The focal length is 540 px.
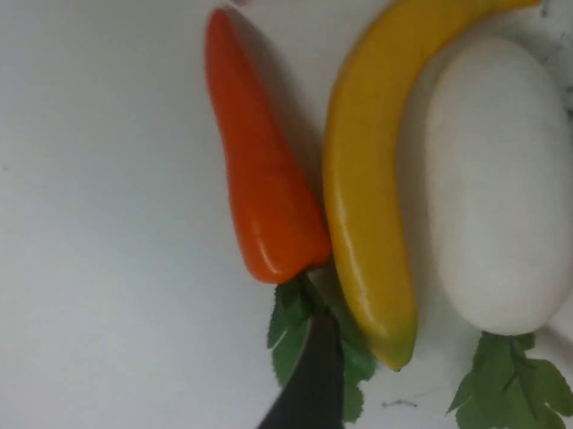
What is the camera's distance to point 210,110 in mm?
281

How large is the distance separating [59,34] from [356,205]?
198 millimetres

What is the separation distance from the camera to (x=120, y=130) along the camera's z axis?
292 millimetres

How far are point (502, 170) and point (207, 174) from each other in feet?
0.471

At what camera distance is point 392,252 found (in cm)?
22.2

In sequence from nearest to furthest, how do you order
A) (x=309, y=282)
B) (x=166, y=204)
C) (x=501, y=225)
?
(x=501, y=225)
(x=309, y=282)
(x=166, y=204)

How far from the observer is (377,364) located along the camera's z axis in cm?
26.4

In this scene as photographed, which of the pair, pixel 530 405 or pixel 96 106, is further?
pixel 96 106

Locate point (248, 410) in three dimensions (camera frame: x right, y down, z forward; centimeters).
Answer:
(-1.9, 10.0, 27.4)

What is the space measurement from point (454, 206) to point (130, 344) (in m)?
0.181

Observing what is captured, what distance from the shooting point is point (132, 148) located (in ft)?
0.951

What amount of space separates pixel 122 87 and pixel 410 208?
0.541 ft

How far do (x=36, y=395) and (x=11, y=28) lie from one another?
0.676 ft

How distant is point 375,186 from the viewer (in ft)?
0.734

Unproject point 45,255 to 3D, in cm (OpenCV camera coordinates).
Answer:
(-13.3, 2.3, 29.8)

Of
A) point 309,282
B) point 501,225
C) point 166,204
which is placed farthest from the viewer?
point 166,204

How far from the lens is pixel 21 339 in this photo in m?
0.300

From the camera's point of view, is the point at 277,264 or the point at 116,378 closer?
the point at 277,264

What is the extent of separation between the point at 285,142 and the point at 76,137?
12.5cm

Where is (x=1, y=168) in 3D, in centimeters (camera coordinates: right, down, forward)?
(-16.0, -2.6, 30.5)

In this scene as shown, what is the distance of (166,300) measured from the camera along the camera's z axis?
283mm

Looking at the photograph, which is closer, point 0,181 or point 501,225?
point 501,225

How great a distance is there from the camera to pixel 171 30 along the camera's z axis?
0.288 meters
